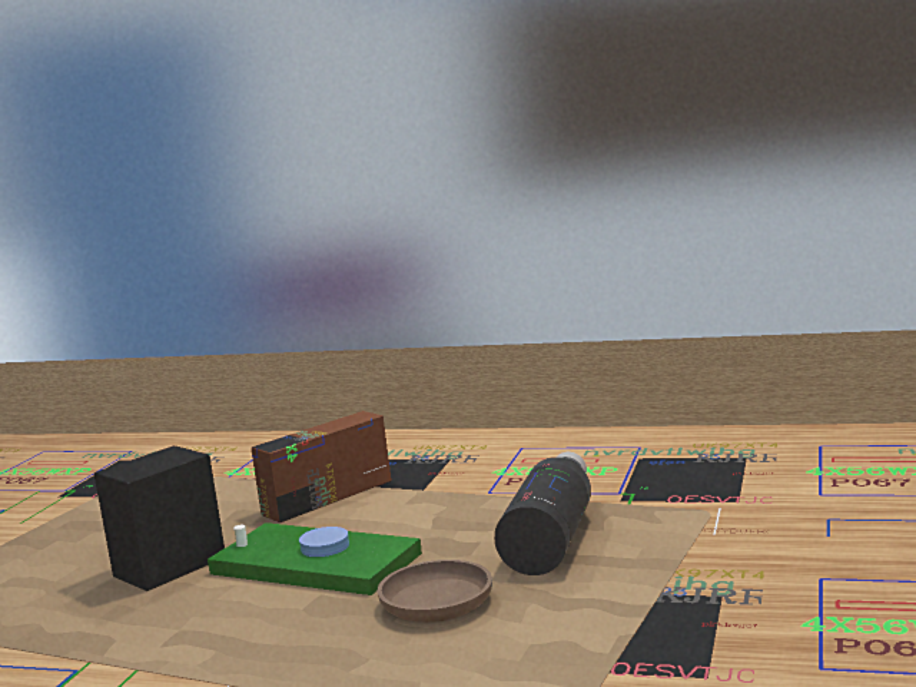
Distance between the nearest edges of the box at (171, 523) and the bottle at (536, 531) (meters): 0.239
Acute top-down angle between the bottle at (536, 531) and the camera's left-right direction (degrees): 74
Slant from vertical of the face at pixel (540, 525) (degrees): 0
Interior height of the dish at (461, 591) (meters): 0.012
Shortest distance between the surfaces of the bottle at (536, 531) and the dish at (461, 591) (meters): 0.019
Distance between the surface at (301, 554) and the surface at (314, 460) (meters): 0.142
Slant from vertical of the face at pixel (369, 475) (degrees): 0
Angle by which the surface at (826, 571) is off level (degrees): 0
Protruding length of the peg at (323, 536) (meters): 0.009
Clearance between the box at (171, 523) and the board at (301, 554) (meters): 0.008
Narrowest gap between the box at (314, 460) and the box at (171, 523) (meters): 0.072
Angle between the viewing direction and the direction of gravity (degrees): 77
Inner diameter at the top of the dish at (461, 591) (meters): 0.076
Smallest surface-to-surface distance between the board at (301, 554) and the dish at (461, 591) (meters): 0.014
